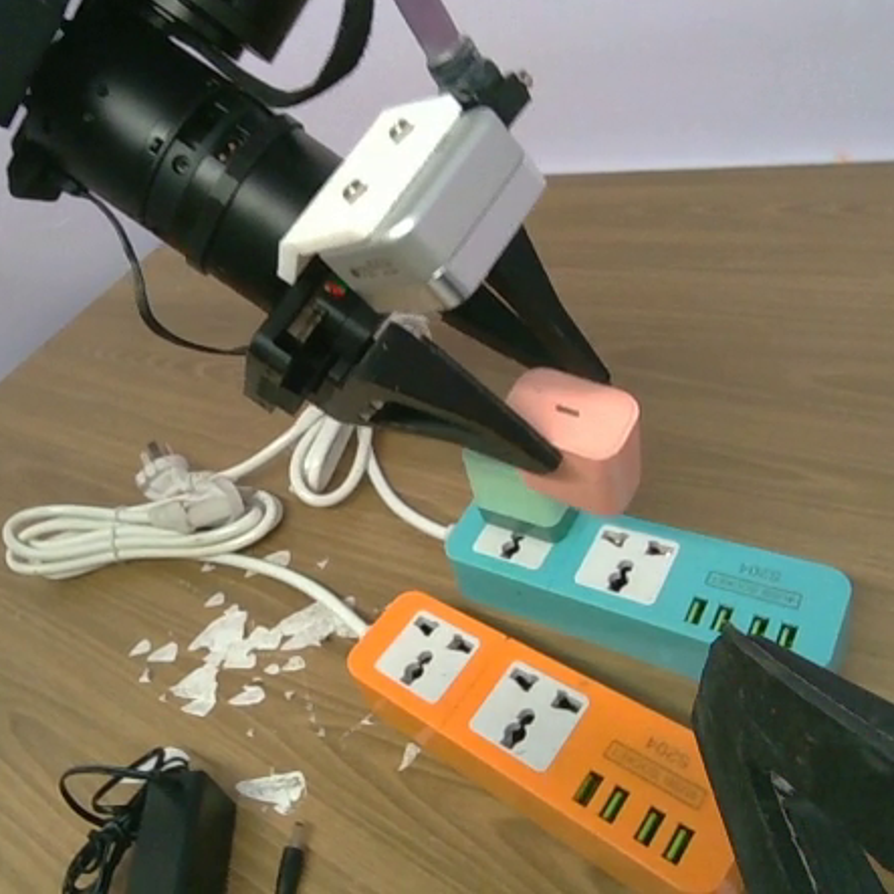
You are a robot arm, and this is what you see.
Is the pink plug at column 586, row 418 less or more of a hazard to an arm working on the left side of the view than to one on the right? Less
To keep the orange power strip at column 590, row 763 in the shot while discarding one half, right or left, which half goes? Left
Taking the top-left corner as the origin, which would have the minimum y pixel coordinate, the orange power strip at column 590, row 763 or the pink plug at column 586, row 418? The pink plug
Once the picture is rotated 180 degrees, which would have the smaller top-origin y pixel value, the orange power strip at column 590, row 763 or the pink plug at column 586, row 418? The orange power strip
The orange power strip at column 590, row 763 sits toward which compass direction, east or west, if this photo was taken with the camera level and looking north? East
